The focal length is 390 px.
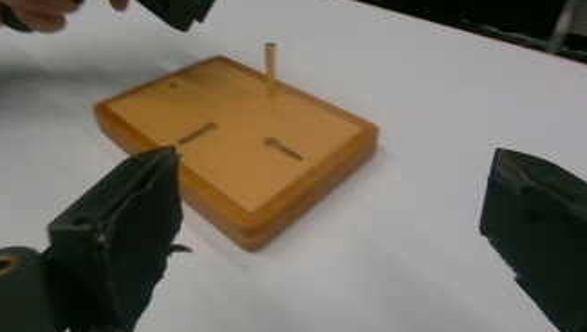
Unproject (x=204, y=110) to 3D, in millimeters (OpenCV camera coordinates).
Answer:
(-62, -39, 275)

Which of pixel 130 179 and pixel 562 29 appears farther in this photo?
pixel 562 29

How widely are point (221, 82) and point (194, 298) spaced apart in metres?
0.17

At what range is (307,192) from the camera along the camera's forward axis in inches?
8.60

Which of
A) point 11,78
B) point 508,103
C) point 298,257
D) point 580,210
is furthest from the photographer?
point 11,78

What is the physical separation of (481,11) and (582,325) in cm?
191.9

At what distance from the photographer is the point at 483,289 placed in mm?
194

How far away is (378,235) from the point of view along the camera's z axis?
219 millimetres

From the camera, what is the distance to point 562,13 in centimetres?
145.8

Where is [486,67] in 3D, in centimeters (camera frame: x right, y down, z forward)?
(18.9, -9.6, 37.9)

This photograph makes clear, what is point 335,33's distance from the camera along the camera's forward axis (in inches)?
17.31

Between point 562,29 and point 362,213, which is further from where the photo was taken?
point 562,29

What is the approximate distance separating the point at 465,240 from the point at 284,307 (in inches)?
4.17

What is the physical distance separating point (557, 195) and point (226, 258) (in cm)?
16.3

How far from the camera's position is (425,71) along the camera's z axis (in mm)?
371

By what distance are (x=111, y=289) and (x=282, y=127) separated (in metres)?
0.20

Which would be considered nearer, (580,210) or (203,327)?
(580,210)

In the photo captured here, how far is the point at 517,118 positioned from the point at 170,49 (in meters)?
0.33

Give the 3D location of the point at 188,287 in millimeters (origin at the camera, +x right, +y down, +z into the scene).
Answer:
(-51, 59, 194)

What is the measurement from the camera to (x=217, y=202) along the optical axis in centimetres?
20.6

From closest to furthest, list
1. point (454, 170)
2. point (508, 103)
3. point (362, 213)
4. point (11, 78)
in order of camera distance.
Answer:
point (362, 213) < point (454, 170) < point (508, 103) < point (11, 78)

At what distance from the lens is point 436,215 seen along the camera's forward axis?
0.755 feet

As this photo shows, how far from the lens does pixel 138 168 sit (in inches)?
3.16
